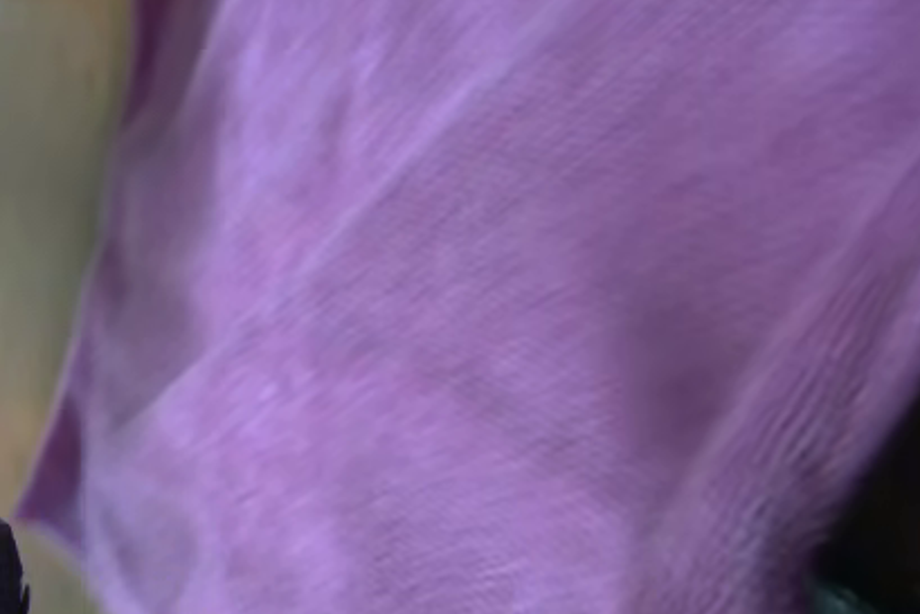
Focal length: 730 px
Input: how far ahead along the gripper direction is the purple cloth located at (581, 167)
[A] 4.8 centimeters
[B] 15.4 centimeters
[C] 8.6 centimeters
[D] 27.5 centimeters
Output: A
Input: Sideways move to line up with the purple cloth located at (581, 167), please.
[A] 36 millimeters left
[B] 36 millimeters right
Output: B
